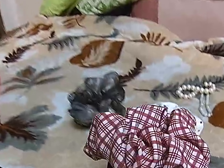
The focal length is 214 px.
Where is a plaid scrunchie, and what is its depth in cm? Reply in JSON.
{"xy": [150, 142], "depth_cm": 11.0}
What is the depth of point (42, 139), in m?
0.322
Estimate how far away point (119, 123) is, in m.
0.118
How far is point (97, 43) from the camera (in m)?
0.545
